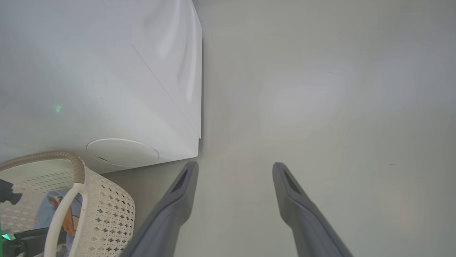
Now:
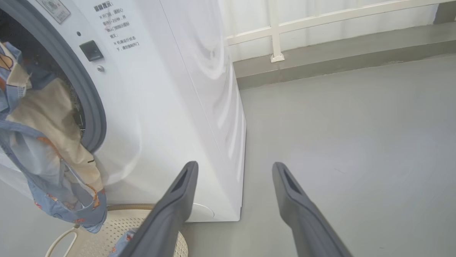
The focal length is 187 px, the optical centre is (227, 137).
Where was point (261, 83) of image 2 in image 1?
out of view
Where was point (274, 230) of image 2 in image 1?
[244, 161]
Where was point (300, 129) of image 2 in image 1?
[273, 31]
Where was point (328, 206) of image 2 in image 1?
[314, 121]
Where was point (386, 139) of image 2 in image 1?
[384, 30]
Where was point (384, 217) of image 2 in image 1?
[386, 125]
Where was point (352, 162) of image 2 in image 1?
[343, 63]
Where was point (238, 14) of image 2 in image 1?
out of view
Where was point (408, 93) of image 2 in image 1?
out of view
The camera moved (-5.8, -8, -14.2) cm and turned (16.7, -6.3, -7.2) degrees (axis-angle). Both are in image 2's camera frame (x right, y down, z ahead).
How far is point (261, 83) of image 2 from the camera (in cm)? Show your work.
Same point in image 1: out of view, so can't triangulate
Depth by eye ≈ 93.1 cm
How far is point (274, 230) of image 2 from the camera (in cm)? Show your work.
Same point in image 1: (244, 161)
Lens distortion: small
Corrected for the turn = (244, 161) rotated by (-16.7, 6.3, 7.2) degrees = (260, 225)
Parallax in x = 260 − 274 = -14 px
Pixels from centre = 260 − 227 = 33 px
Depth = (focal length × move right − pixels from centre × move ahead) / parallax = (187 × (-5.8) − 33 × (-14.2)) / (-14) = (-1084.6 − (-468.6)) / (-14) = -616 / (-14) = 44.0 cm
